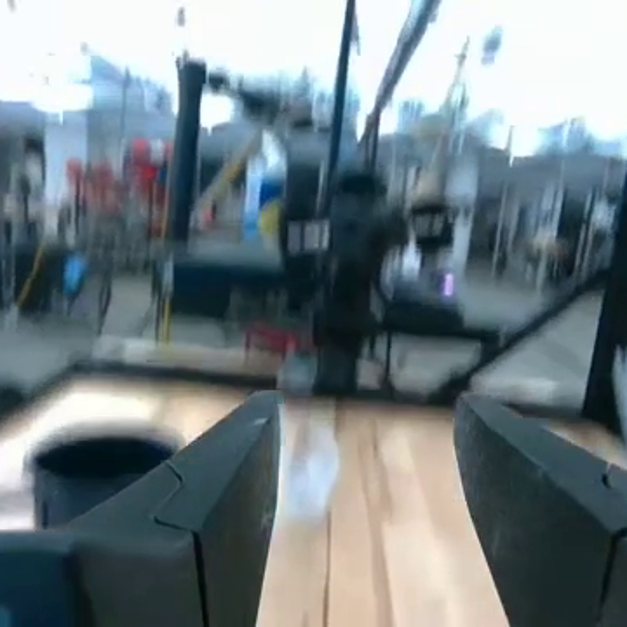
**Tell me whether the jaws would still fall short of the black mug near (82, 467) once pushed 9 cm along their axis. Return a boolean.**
True

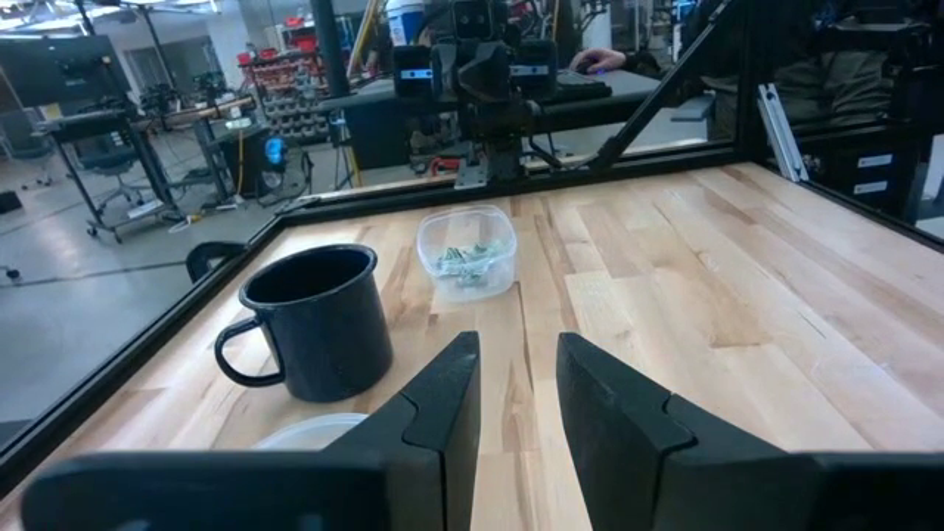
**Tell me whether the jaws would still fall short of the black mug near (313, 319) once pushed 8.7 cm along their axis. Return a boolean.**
True

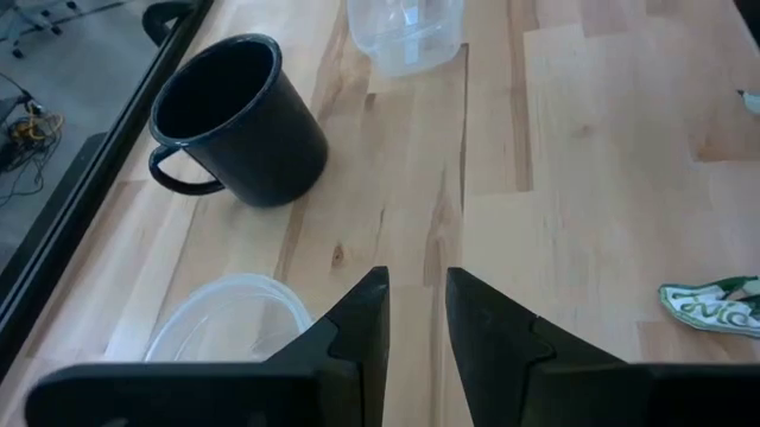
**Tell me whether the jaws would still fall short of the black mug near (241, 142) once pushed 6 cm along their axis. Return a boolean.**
True

